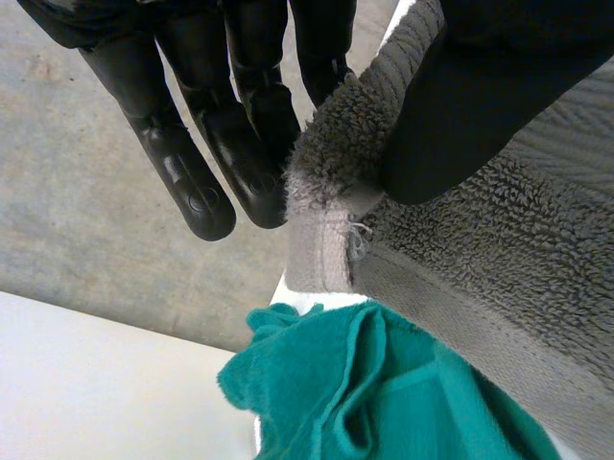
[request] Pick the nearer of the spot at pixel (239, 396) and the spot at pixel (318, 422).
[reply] the spot at pixel (318, 422)
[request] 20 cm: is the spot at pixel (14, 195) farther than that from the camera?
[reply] yes
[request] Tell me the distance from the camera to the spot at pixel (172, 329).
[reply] 62 cm
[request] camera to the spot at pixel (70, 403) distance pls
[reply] 43 cm
